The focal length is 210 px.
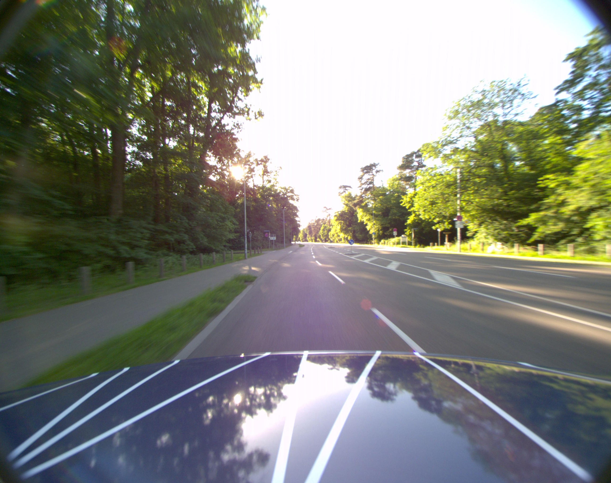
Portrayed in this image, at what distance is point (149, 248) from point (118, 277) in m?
2.60

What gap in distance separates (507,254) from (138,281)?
24.4 m

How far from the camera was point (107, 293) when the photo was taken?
7102 millimetres

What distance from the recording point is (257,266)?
47.8ft

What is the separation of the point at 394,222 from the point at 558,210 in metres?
35.3

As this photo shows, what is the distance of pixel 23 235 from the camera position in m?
6.59

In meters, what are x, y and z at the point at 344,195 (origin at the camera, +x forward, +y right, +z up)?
(76.72, 13.71, 17.37)

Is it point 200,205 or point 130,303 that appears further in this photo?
point 200,205

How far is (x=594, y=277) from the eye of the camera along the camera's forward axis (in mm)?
7565

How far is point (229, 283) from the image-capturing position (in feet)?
25.4

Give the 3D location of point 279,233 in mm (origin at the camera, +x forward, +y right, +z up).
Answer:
(49771, -6326, 2439)

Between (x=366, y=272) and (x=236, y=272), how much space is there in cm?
686

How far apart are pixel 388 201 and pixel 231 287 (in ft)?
158

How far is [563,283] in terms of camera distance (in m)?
6.90

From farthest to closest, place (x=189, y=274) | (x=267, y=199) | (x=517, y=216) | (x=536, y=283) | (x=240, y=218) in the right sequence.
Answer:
(x=267, y=199)
(x=240, y=218)
(x=517, y=216)
(x=189, y=274)
(x=536, y=283)

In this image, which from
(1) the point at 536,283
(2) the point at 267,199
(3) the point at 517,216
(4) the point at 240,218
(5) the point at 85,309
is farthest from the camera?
(2) the point at 267,199

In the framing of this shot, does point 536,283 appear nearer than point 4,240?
No

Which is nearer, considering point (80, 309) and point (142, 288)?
point (80, 309)

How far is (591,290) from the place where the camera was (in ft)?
19.5

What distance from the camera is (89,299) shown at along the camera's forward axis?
629 cm

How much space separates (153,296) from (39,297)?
119 inches

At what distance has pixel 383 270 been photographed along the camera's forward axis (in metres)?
11.3

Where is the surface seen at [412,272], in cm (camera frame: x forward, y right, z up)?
(1037, 513, -137)
